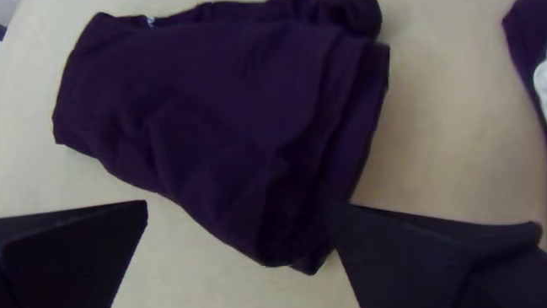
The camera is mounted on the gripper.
Depth estimate for pixel x=385, y=245, please. A rough figure will do. Answer: The depth is 7 cm.
Estimate the camera's range to pixel x=333, y=12. A rough figure will do. Answer: 19 cm.
What's the depth to pixel x=377, y=224? A rough figure will do. Answer: That's 8 cm.
Determine the distance from pixel x=377, y=224 to pixel x=333, y=12. A rough figure will do. Answer: Around 17 cm, point to point.
